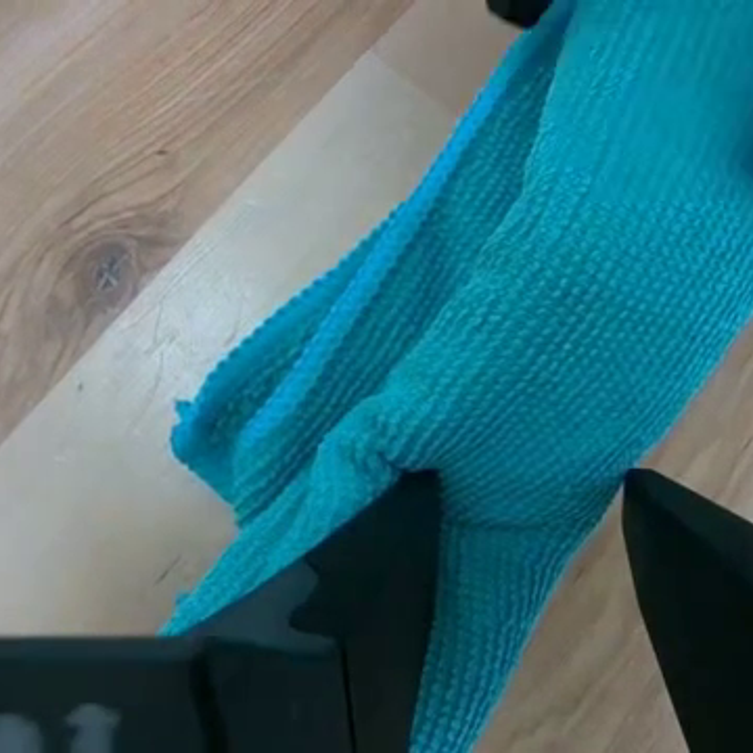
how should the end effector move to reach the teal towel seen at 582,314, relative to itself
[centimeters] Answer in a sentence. It needs 0.6 centimeters to the right, 3.3 centimeters up and 0.7 centimeters back.
